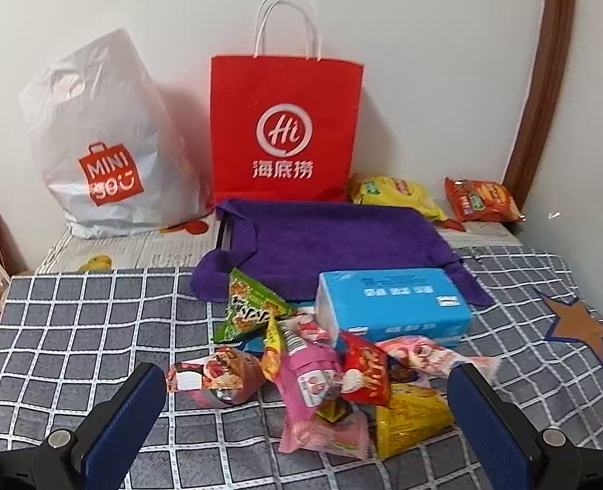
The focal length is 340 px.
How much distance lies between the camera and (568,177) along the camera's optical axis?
56.1 centimetres

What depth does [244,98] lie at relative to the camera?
464 mm

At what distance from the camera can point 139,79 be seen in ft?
1.261

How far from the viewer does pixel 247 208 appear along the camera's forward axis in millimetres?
544

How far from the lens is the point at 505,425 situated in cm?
6.5

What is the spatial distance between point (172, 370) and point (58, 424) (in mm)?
138

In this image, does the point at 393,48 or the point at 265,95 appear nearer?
the point at 265,95

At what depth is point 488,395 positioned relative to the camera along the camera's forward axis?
77 mm

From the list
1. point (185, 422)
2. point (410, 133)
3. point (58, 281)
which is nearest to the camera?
point (185, 422)

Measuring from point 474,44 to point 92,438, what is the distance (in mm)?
775

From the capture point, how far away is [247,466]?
0.728 feet

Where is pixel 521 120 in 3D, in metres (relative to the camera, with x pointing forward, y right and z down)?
(0.643, 0.521, -0.307)

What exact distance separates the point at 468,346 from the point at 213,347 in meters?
0.293

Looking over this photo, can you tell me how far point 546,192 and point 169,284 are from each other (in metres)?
0.794

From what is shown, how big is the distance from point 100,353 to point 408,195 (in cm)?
56.6

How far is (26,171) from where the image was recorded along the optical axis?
1.756ft

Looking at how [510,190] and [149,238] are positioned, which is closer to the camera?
[149,238]

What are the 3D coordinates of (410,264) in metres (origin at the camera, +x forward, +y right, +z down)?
(0.479, 0.160, 0.027)

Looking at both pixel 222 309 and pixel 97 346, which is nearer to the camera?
pixel 97 346

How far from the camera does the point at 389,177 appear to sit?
2.176 ft

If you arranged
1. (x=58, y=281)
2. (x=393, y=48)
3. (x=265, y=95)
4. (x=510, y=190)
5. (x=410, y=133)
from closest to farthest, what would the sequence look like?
(x=58, y=281)
(x=265, y=95)
(x=393, y=48)
(x=410, y=133)
(x=510, y=190)

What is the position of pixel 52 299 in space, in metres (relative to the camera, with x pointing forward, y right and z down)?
(0.344, -0.320, 0.063)

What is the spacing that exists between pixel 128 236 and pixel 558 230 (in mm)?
868
